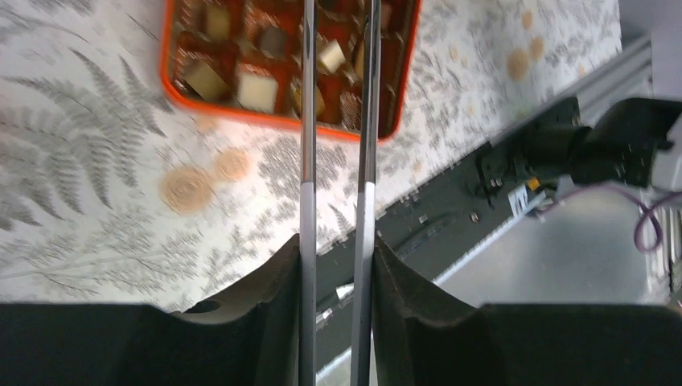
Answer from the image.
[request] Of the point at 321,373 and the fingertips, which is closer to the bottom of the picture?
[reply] The point at 321,373 is nearer the bottom of the picture than the fingertips.
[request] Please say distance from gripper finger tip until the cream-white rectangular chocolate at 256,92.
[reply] About 17.1 cm from the cream-white rectangular chocolate at 256,92.
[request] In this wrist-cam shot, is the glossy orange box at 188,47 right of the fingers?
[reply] no
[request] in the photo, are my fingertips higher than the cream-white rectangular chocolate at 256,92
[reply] No.
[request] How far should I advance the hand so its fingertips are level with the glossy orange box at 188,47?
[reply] Around 15.8 cm to go.
